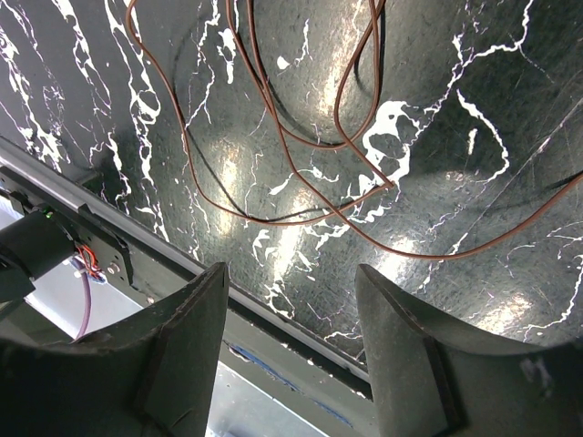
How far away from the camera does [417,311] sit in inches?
3.60

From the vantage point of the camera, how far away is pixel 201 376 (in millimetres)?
105

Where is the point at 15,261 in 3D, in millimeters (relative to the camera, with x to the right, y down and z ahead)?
(-273, 39, 345)

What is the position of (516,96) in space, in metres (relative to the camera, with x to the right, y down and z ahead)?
(0.081, -0.046, 0.129)

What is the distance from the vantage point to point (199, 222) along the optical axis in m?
0.28

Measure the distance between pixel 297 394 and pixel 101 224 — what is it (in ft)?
0.88

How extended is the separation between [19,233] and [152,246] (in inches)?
5.59

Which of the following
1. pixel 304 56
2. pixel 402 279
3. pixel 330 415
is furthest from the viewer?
pixel 330 415

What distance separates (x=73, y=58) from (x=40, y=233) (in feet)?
0.70

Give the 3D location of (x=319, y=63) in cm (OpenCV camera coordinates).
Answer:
(1.1, -7.1, 15.8)

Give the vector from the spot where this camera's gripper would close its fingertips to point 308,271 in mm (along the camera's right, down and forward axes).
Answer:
(11, 15, 99)

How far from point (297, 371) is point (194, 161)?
22.1 cm

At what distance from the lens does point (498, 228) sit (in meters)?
0.16

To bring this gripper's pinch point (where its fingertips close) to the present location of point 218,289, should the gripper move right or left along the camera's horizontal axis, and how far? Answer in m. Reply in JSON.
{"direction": "left", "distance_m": 0.025}

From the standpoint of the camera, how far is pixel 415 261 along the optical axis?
19.6 cm

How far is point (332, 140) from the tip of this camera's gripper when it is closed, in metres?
0.07

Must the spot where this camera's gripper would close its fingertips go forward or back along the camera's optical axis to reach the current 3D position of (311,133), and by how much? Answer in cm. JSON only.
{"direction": "forward", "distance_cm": 3.2}

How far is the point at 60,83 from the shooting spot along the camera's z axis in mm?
264

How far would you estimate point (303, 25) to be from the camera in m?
0.15

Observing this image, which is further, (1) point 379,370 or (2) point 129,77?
(2) point 129,77

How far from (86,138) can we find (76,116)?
0.77 inches

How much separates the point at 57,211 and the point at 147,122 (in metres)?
0.22

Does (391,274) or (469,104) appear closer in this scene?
(469,104)

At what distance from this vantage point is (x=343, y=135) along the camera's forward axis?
0.564ft

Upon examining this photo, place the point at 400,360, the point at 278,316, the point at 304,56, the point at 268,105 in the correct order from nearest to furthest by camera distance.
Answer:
the point at 400,360, the point at 304,56, the point at 268,105, the point at 278,316

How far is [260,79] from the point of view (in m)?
0.18

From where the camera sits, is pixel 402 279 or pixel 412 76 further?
pixel 402 279
